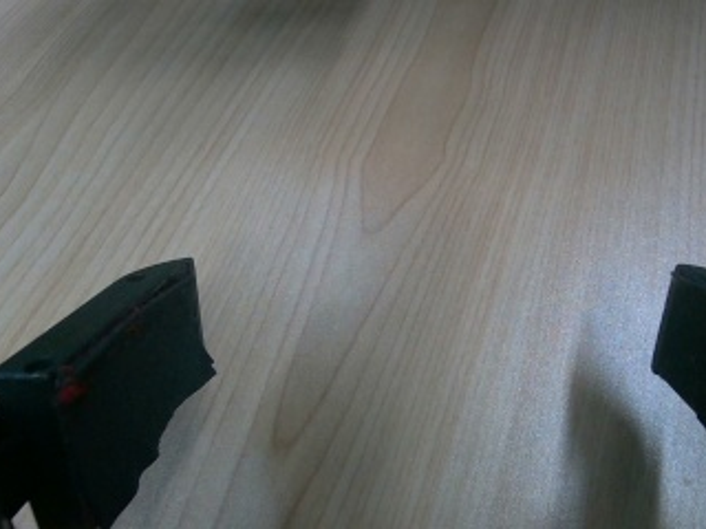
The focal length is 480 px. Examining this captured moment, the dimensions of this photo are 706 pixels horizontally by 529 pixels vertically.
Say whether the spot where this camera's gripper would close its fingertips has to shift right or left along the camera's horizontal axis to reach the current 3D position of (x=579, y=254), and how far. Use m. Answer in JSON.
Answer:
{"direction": "right", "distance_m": 0.042}

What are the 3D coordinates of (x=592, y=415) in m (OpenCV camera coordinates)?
(0.053, 0.033, 0.102)

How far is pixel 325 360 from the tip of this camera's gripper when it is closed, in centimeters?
2.9

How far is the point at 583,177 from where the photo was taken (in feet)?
0.433

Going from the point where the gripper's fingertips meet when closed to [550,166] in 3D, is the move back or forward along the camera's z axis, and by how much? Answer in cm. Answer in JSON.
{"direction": "forward", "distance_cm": 2.3}

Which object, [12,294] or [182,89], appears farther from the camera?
[182,89]

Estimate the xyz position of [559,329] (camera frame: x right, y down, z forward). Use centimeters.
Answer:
(5.0, 1.6, 11.2)

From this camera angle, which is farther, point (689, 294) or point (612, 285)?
point (612, 285)

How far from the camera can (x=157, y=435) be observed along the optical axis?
8.0 cm

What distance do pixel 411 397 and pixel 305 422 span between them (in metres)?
0.025

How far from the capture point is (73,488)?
0.063 m

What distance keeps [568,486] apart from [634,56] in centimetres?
13.7

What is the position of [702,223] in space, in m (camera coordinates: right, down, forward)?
(0.093, -0.011, 0.120)

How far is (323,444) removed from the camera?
0.353 ft

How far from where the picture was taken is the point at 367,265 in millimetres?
128

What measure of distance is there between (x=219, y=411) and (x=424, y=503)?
0.168 ft

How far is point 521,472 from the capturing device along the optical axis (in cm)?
9.9

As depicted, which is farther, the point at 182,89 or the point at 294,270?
the point at 182,89

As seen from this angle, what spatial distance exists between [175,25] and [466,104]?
0.121 meters

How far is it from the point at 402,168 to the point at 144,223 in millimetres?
78

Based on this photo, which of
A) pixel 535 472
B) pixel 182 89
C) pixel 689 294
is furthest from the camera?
pixel 182 89

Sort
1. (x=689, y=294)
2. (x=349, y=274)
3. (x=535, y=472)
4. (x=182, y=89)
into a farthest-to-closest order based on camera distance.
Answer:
(x=182, y=89) → (x=349, y=274) → (x=535, y=472) → (x=689, y=294)

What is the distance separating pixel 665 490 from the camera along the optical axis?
0.093m

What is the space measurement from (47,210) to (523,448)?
0.496ft

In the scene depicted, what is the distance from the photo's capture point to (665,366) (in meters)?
0.083

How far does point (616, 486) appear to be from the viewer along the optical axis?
95mm

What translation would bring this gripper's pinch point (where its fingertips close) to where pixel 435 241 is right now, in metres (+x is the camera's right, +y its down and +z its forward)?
(0.005, -0.014, 0.016)
